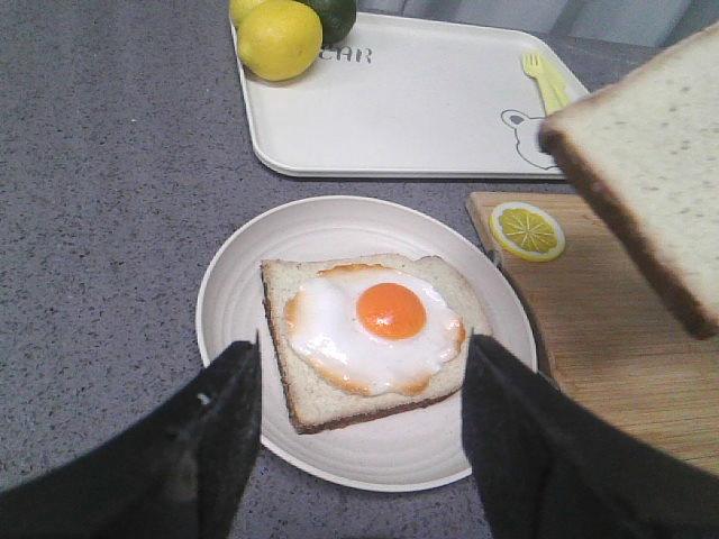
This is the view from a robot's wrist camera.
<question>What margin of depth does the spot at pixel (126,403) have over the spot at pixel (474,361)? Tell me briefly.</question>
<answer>By about 6.8 inches.</answer>
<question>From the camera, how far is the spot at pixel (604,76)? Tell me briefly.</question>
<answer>Around 26.8 inches.</answer>
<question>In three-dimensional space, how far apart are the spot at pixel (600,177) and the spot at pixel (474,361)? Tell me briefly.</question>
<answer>Somewhere around 4.8 inches.</answer>
